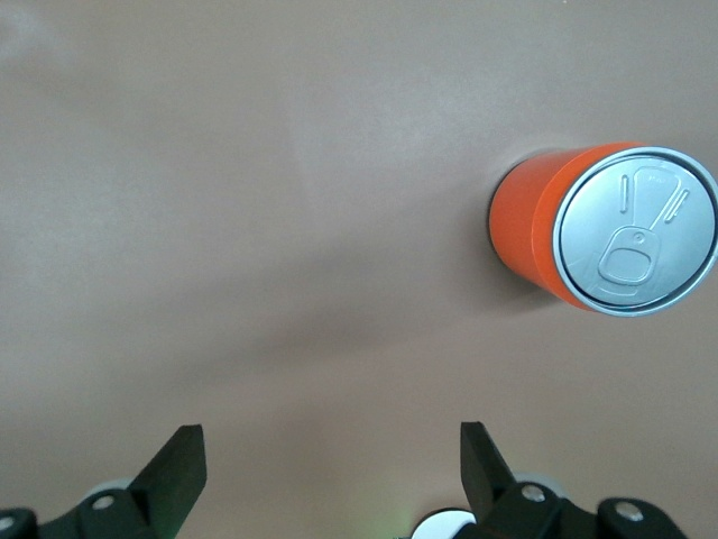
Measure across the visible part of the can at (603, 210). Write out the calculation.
True size ≈ 16.5 cm
Edges: (603, 145), (603, 312)
Apparent size = 312 - 145 = 167 px
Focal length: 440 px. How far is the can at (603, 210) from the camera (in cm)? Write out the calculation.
Distance from the camera = focal length × true size / apparent size = 440 × 16.5 / 167 = 43.5 cm
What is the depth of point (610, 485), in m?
0.701
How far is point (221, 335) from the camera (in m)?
0.664
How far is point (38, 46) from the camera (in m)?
0.580
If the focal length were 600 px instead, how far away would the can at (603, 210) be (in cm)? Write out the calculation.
Distance from the camera = focal length × true size / apparent size = 600 × 16.5 / 167 = 59.3 cm
